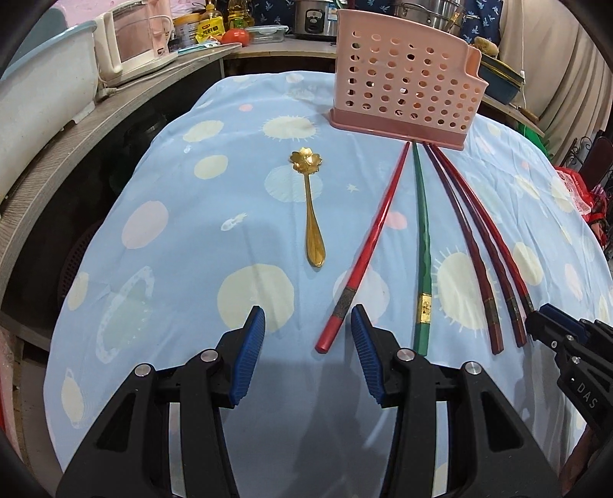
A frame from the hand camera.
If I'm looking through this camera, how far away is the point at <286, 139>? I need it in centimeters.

About 22.9cm from the camera.

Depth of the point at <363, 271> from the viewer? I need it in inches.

The depth is 5.7in.

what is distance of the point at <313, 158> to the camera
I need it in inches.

The point at <313, 158> sits about 7.9in away.

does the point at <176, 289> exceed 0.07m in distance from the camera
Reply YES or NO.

YES

